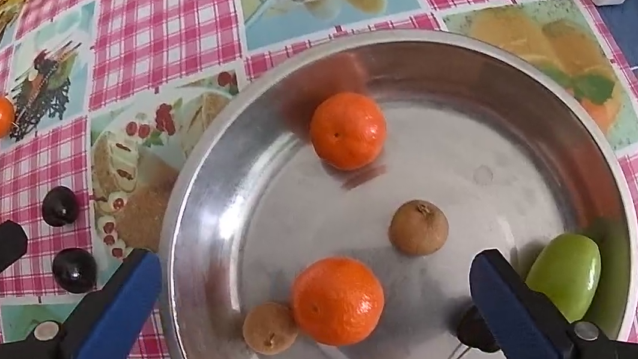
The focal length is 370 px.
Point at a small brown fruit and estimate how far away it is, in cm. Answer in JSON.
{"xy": [420, 226], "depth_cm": 15.4}
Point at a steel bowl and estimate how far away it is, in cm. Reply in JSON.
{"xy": [486, 139], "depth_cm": 18.2}
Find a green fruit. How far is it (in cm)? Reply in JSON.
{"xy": [566, 272], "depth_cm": 12.8}
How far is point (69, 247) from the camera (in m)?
0.20
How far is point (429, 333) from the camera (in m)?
0.16
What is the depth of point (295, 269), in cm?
17.8
